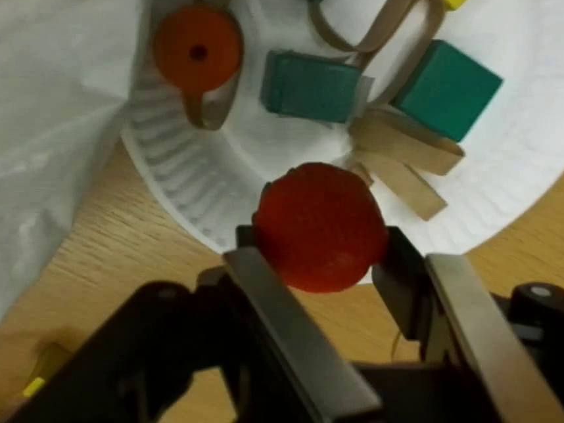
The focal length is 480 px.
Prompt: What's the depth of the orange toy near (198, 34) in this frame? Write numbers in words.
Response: One hundred ninety-five millimetres

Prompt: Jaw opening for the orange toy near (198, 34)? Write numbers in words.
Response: Thirty-seven millimetres

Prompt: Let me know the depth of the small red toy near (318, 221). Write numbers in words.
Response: One hundred fifty-one millimetres

